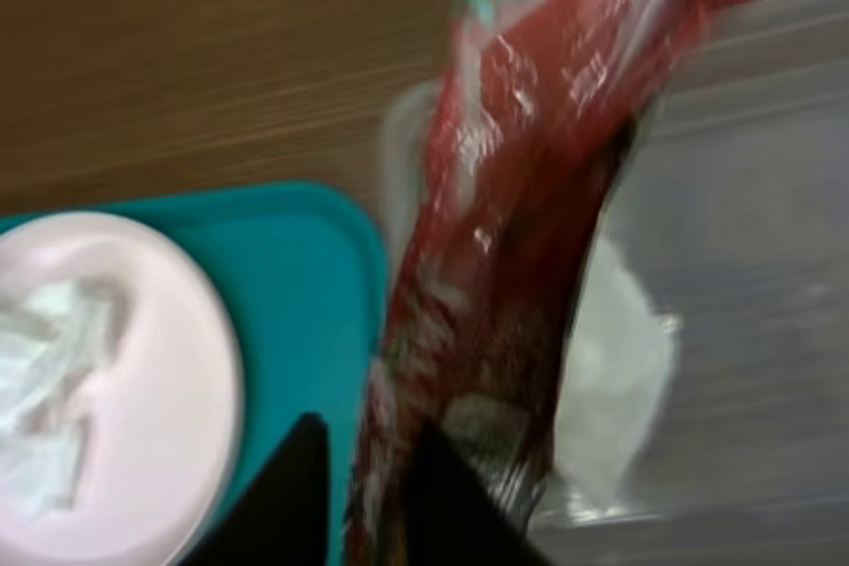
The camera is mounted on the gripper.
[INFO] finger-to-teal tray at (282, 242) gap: 22.2 cm.
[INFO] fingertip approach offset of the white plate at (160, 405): 16.4 cm.
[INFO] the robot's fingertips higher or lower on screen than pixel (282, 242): Lower.
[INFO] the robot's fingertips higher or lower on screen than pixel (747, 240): Lower.
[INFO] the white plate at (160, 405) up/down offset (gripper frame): 13.6 cm down.
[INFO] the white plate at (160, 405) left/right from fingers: 10.0 cm left.
